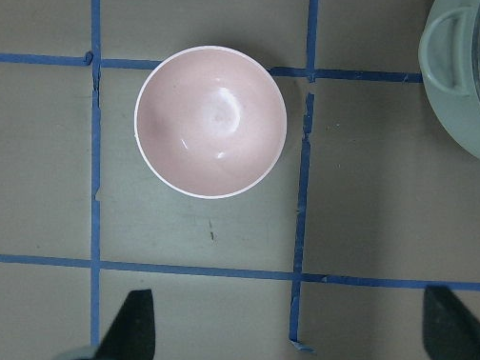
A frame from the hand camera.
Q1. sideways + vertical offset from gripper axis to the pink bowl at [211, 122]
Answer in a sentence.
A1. It's 58 millimeters to the left and 42 millimeters up in the gripper's frame.

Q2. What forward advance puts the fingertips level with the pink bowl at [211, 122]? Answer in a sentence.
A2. The pink bowl at [211, 122] lies ahead of the gripper tips, along the gripper axis, by 331 millimeters.

